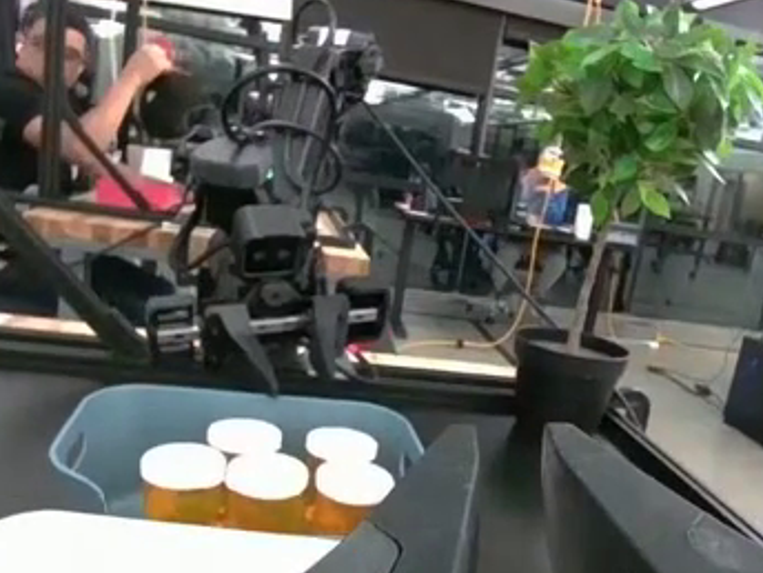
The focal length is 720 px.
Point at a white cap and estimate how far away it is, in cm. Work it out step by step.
Pixel: (180, 467)
Opposite edges: (140, 466), (227, 466)
Span in the image = 227 − 140 = 87 px
Actual span ≈ 4.5 cm
Distance = focal length × actual span ÷ span in the image = 720 × 4.5 ÷ 87 = 37.2 cm
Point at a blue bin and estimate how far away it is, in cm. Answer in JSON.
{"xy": [131, 418], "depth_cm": 46.6}
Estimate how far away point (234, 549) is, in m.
0.32
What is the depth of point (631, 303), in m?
5.25
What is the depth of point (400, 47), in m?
4.42
